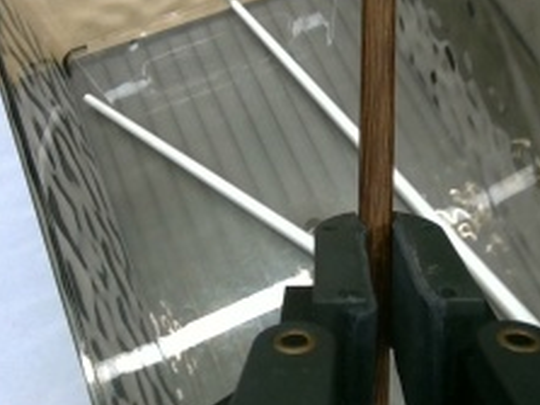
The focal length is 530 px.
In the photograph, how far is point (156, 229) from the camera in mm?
225

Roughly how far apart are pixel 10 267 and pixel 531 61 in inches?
8.41

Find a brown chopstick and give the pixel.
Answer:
(376, 100)

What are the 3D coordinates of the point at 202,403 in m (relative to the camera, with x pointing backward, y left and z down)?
(-0.198, 0.025, 0.075)

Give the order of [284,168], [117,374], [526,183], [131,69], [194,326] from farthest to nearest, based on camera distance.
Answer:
[131,69] > [284,168] > [194,326] > [526,183] > [117,374]

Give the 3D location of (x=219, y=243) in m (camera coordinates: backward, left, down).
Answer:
(-0.220, 0.020, 0.017)

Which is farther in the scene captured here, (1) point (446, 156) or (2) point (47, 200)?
(1) point (446, 156)

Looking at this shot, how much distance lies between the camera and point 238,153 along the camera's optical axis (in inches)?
9.23

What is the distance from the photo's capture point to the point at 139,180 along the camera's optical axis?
234 mm

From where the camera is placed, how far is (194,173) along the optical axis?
0.230 meters

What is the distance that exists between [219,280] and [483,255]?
0.355 ft

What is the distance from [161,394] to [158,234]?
6.5cm

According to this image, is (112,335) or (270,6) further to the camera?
(270,6)

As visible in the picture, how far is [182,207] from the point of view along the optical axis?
0.227 meters

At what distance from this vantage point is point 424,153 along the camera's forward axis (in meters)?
0.226

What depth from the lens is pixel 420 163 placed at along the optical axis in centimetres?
22.5

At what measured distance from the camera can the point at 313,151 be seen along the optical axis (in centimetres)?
23.1

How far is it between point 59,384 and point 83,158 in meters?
0.088
